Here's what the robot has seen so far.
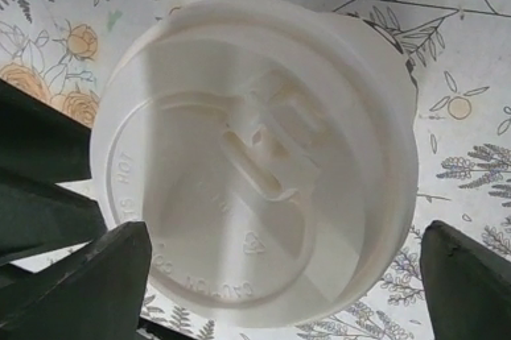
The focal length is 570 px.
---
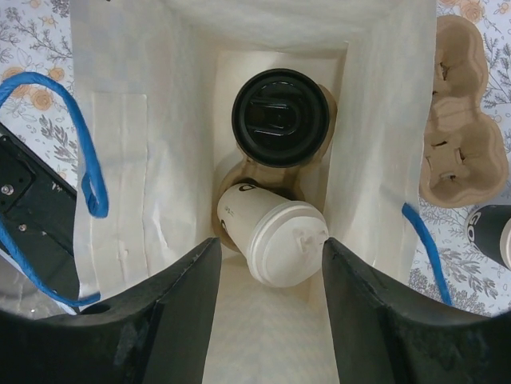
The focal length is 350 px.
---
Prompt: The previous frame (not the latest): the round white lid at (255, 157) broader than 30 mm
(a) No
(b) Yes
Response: (b) Yes

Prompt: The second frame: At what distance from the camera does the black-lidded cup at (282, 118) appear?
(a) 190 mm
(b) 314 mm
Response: (b) 314 mm

